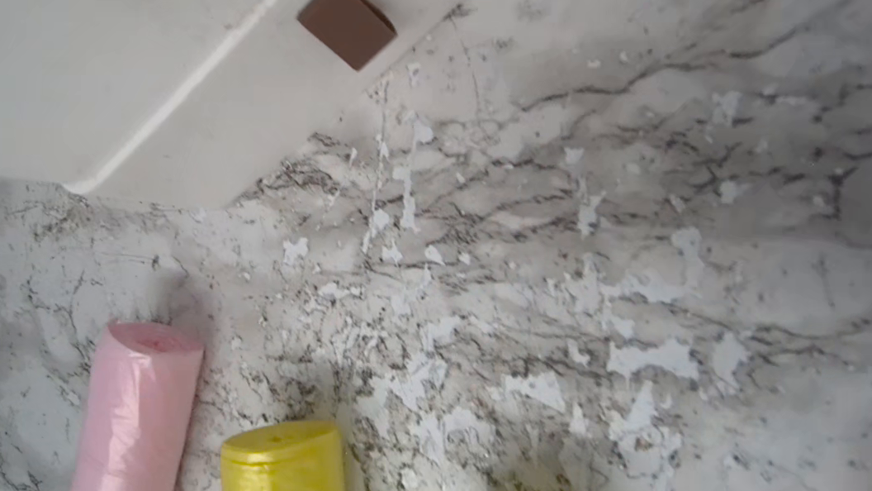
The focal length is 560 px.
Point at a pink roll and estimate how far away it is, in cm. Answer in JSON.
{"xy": [147, 356], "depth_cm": 25.8}
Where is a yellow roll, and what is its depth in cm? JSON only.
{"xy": [279, 463], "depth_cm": 21.2}
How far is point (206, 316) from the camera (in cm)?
29.6
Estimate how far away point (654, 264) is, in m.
0.19
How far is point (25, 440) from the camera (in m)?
0.38
